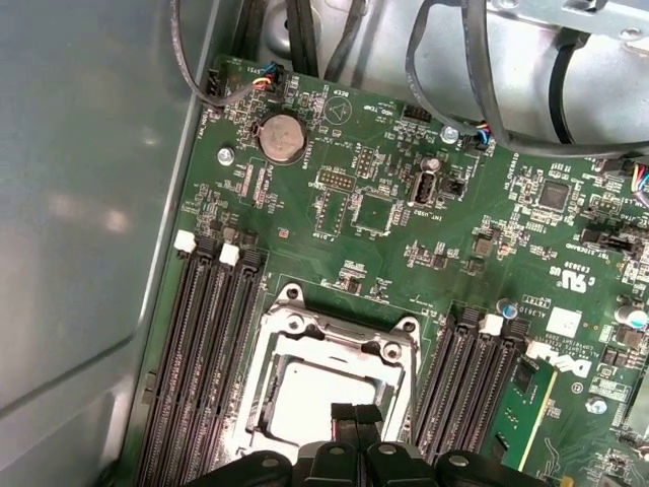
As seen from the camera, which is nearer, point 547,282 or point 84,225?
point 84,225

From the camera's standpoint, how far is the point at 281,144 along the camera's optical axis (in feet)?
0.577

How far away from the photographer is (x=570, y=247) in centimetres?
17.8

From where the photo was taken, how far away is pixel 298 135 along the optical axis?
17.5 centimetres

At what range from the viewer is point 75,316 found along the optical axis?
5.40 inches

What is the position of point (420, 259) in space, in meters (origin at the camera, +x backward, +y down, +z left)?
(-0.183, 0.005, -0.044)

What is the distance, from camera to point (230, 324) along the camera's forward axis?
190 millimetres

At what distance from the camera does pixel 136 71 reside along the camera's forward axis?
5.20 inches

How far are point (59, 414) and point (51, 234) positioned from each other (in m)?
0.072

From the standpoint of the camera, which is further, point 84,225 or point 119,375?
point 119,375

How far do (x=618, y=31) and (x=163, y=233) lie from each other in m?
0.177

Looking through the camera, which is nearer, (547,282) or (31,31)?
(31,31)

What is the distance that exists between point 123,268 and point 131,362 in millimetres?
54

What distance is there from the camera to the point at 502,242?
17.9 cm

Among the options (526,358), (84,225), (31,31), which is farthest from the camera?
(526,358)

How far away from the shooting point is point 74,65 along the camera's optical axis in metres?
0.106

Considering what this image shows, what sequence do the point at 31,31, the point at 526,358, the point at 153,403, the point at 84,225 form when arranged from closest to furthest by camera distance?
the point at 31,31 → the point at 84,225 → the point at 526,358 → the point at 153,403

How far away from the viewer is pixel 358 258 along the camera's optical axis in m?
0.184

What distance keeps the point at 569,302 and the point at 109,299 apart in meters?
0.196

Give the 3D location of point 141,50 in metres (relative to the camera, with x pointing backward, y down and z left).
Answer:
(-0.132, -0.066, 0.061)

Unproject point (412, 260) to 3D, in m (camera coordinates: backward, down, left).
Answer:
(-0.183, 0.005, -0.040)

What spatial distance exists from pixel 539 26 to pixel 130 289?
218 mm

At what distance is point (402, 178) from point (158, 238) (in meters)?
0.114
